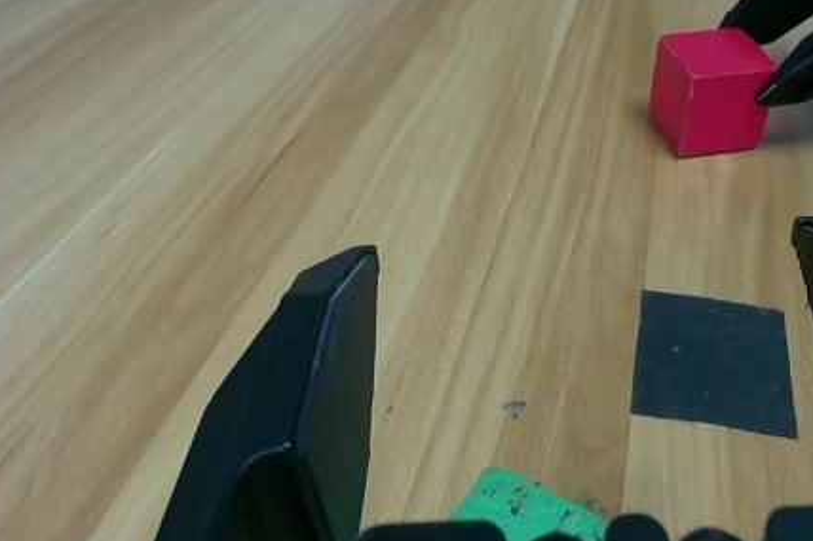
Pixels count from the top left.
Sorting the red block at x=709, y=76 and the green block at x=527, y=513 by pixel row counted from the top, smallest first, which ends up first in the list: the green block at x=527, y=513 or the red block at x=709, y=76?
the red block
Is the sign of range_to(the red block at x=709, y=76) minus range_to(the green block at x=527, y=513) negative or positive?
positive
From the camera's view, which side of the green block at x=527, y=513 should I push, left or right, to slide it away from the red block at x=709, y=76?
right
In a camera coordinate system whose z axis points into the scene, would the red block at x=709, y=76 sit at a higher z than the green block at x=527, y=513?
yes
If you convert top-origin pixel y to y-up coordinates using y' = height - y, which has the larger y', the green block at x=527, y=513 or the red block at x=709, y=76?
the red block
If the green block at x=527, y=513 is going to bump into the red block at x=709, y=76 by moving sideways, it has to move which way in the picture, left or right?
right
